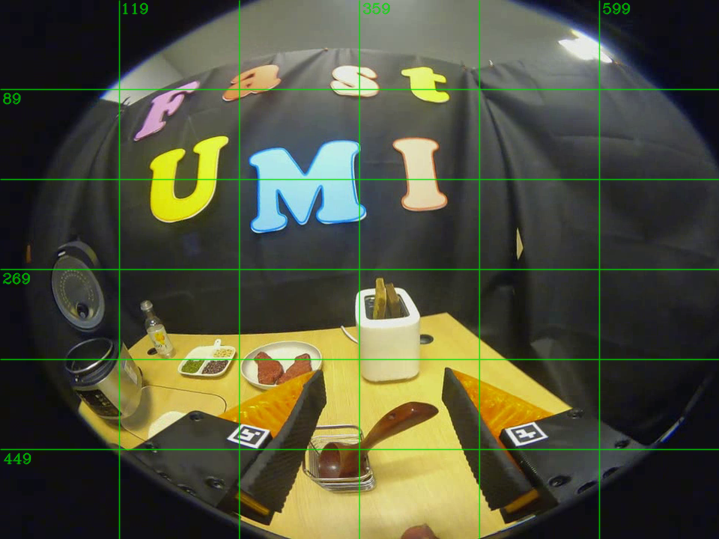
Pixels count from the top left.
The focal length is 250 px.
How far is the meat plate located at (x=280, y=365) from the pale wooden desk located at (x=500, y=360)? Just about 21 inches.
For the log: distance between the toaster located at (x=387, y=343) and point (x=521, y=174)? It comes to 34 inches.
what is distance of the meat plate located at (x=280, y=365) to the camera Somewhere near 20 inches.
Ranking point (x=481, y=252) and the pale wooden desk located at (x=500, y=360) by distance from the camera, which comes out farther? That would be point (x=481, y=252).
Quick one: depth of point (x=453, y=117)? It's roughly 29 inches from the lens.
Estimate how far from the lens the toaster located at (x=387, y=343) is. I'd say 17 inches.
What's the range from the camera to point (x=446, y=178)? The camera is 30 inches from point (x=446, y=178).
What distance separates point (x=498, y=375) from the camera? The camera is 15 inches from point (x=498, y=375).
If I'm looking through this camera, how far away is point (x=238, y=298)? Approximately 30 inches.
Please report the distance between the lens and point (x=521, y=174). It's 27 inches away.
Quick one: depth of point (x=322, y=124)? 27 inches, roughly.
